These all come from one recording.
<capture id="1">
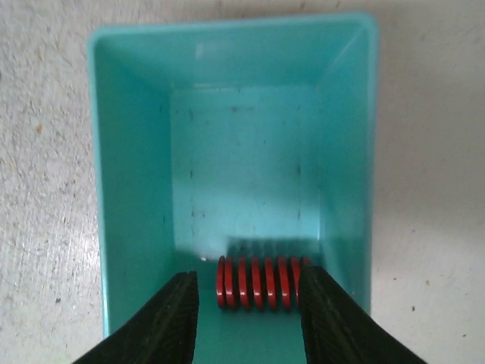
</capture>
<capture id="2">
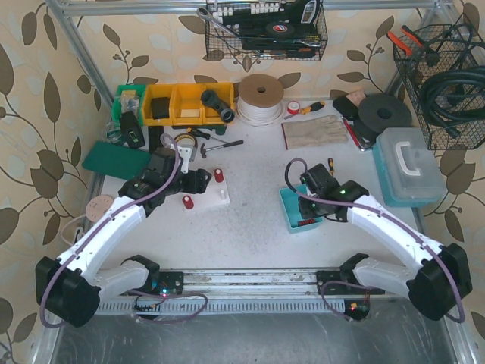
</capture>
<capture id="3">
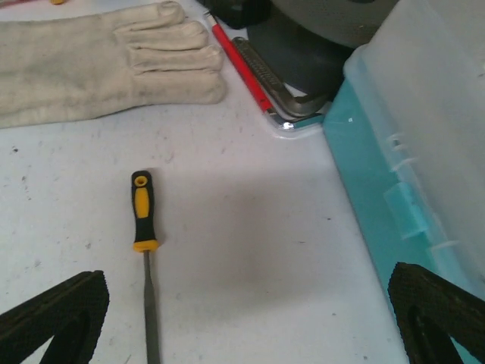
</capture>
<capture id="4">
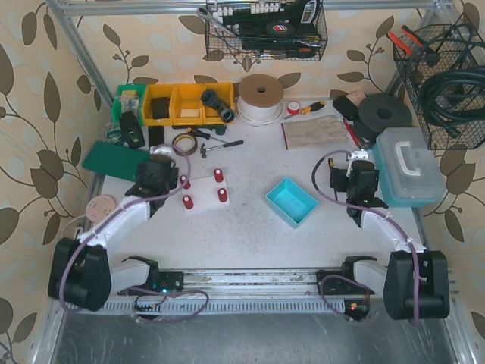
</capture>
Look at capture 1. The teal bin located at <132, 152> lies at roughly 13.9cm from the camera.
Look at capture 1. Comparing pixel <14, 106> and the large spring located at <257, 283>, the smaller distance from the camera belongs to the large spring located at <257, 283>.
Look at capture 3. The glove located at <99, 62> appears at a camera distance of 25.1cm.
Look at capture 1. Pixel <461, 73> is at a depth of 16.4cm.
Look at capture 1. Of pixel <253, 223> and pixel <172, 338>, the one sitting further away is pixel <253, 223>.
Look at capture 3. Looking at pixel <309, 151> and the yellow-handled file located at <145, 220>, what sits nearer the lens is the yellow-handled file located at <145, 220>.
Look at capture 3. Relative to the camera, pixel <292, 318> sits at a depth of 20.0cm.
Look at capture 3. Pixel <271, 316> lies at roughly 19.8cm from the camera.
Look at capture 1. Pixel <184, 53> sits 12.7cm from the camera.
